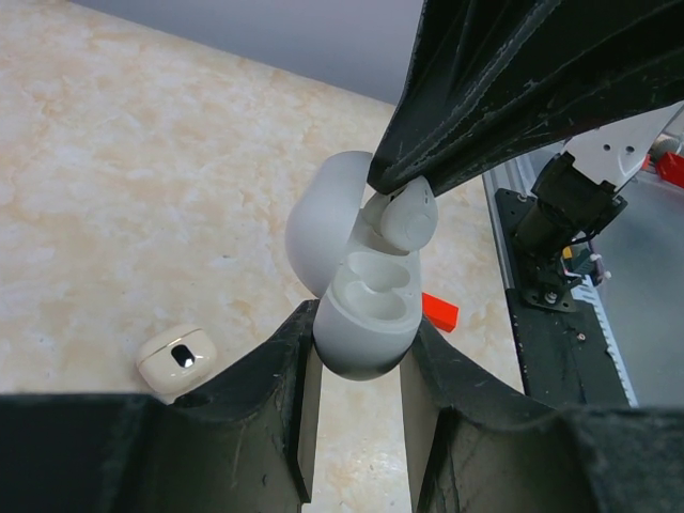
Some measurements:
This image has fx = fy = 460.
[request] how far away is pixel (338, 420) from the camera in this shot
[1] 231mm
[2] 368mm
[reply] 2
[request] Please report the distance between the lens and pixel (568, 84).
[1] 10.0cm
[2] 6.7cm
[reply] 1
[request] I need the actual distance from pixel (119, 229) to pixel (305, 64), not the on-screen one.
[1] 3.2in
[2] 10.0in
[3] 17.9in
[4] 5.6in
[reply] 3
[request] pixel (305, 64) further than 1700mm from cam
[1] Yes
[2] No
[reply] 2
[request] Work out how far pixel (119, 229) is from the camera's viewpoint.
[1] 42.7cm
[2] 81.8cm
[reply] 1
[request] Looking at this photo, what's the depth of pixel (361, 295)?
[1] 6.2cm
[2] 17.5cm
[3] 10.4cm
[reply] 3
